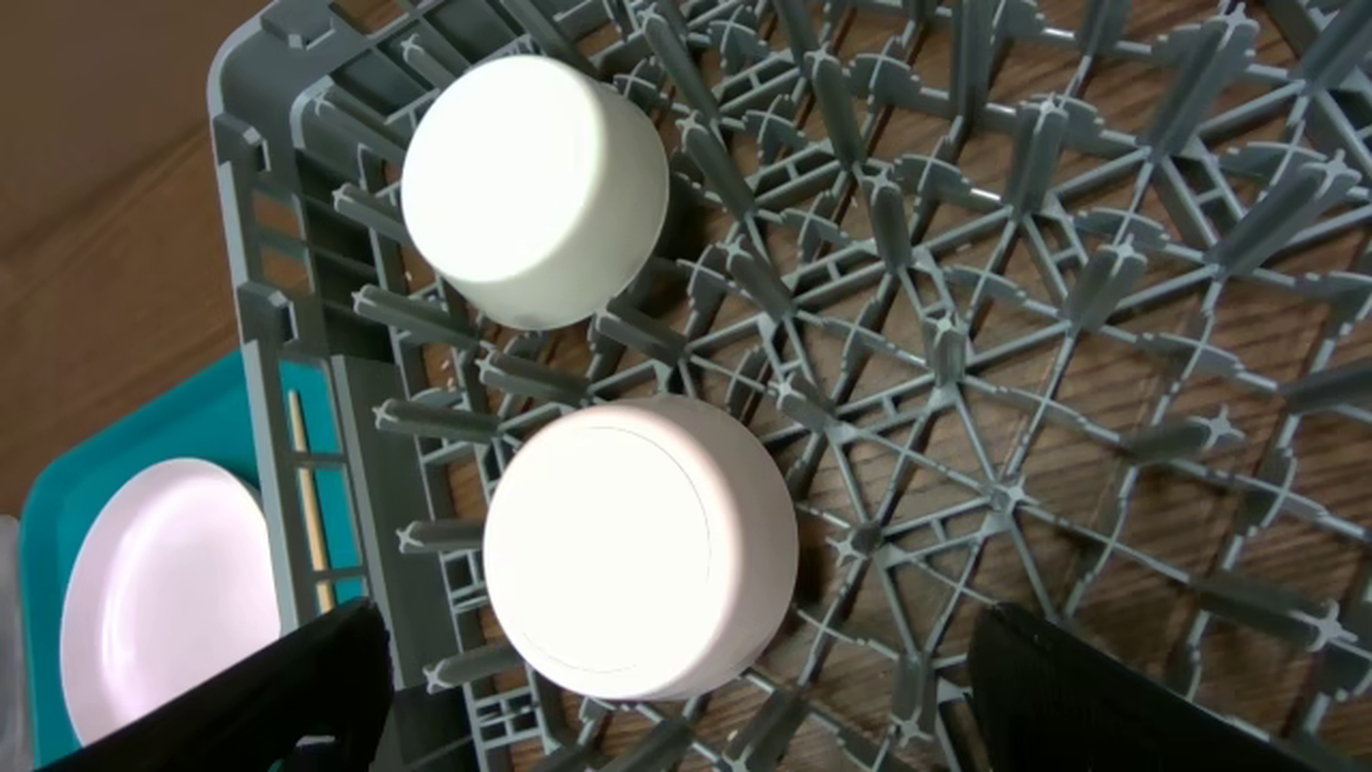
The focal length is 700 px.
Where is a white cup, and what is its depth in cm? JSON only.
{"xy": [537, 159], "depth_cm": 26.8}
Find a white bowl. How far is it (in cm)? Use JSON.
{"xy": [639, 522], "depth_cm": 22.7}
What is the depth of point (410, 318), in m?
0.31
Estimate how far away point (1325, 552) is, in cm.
23.0
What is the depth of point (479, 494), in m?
0.36
